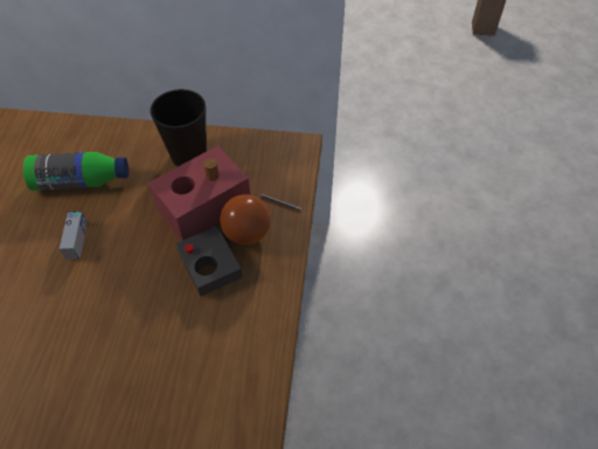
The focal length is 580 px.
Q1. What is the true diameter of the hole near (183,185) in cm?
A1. 3.2 centimetres

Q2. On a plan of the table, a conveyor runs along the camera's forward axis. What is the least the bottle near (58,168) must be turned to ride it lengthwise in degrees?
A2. 86°

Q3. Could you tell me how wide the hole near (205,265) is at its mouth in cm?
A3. 3.0 centimetres

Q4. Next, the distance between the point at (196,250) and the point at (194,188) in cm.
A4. 8.3 centimetres

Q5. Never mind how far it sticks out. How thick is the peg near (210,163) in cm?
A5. 1.8 centimetres

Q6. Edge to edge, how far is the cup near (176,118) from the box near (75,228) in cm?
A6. 14.8 centimetres

